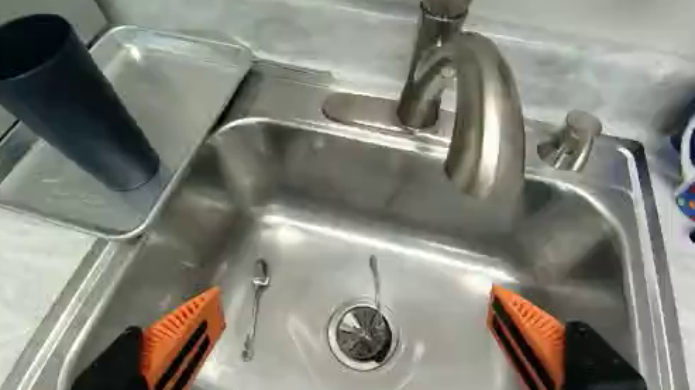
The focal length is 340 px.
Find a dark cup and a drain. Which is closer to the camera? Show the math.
Dark cup: pixel (88, 109), depth ≈ 30.9 cm
Drain: pixel (360, 331), depth ≈ 54.9 cm
Comparison: 30.9 < 54.9
Closer to the camera: dark cup
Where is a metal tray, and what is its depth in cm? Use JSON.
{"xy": [175, 80], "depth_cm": 49.9}
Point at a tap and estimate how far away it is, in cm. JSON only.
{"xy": [485, 158], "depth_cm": 21.2}
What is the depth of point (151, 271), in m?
0.401
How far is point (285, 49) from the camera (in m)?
0.509
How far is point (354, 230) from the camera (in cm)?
59.9
